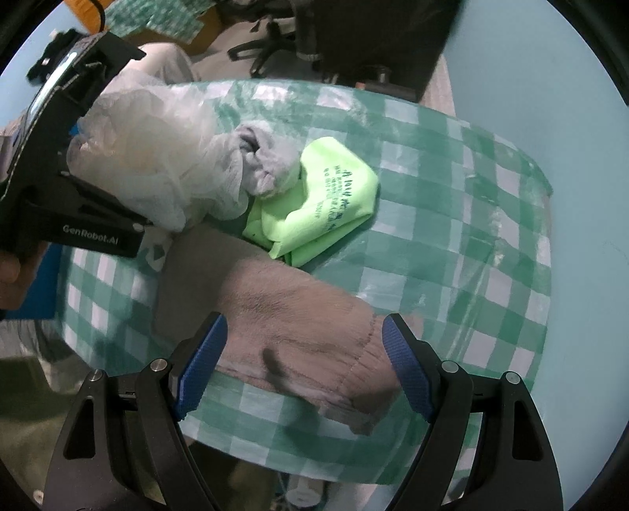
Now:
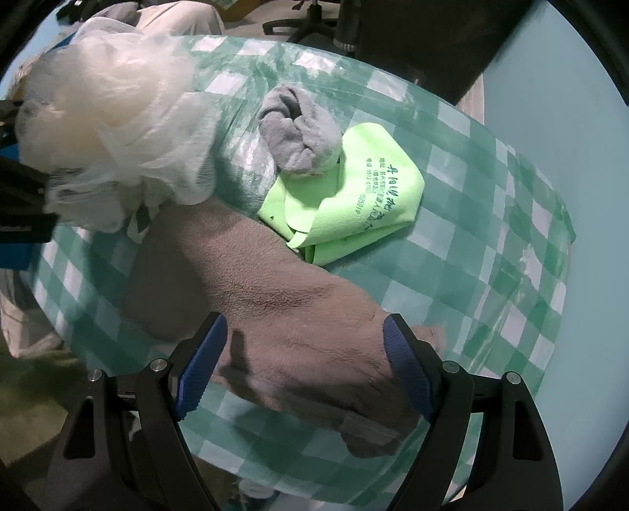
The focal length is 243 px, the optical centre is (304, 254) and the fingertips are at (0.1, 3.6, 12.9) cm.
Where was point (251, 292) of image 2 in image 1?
[246, 296]
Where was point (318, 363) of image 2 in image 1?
[305, 355]
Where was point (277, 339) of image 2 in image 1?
[270, 337]
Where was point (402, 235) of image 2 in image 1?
[367, 226]
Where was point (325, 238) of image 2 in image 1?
[297, 243]
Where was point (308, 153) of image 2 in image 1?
[269, 177]
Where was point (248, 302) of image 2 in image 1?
[244, 308]
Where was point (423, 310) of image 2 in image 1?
[398, 288]
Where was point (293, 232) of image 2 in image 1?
[272, 243]
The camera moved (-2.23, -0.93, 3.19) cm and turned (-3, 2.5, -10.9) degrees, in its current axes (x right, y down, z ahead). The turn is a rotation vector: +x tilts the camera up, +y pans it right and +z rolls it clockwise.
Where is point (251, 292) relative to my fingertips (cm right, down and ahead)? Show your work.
Match in image 1: (246, 296)
Lens distortion: small
Corrected for the turn = (246, 296) rotated by (3, -2.5, 10.9) degrees = (229, 271)
Shift in x = 229 - 251 = -22 px
Pixels from centre = 229 - 304 = -75 px
Depth = (focal length · move right - pixels from centre · move ahead) / shift = (243 · (-2.23) - (-75) · 3.19) / (-22) = (-541.89 - (-239.25)) / (-22) = -302.64 / (-22) = 13.8 cm
Right of the camera = (x - centre x) · depth / focal length = (251 - 304) · 13.8 / 243 = -3.0 cm
Down from the camera = (y - centre y) · depth / focal length = (292 - 254) · 13.8 / 243 = 2.2 cm
From the fingertips = (right, down, depth) - fingertips = (-3.0, 2.2, 13.8) - (0.1, 3.6, 12.9) = (-3.1, -1.4, 0.9) cm
If I closed now, would that point be between the fingertips? maybe
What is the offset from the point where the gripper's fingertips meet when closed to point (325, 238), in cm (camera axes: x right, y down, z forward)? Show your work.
Match in image 1: (297, 243)
Lens distortion: small
Corrected for the turn = (297, 243) rotated by (3, -2.5, 10.9) degrees = (290, 228)
Shift in x = 290 - 325 = -35 px
Pixels from centre = 290 - 304 = -14 px
Depth = (focal length · move right - pixels from centre · move ahead) / shift = (243 · (-2.23) - (-14) · 3.19) / (-35) = (-541.89 - (-44.66)) / (-35) = -497.23 / (-35) = 14.2 cm
Right of the camera = (x - centre x) · depth / focal length = (325 - 304) · 14.2 / 243 = 1.2 cm
Down from the camera = (y - centre y) · depth / focal length = (238 - 254) · 14.2 / 243 = -0.9 cm
From the fingertips = (right, down, depth) - fingertips = (1.2, -0.9, 14.2) - (0.1, 3.6, 12.9) = (1.1, -4.5, 1.3) cm
If I closed now, would that point be between the fingertips? no
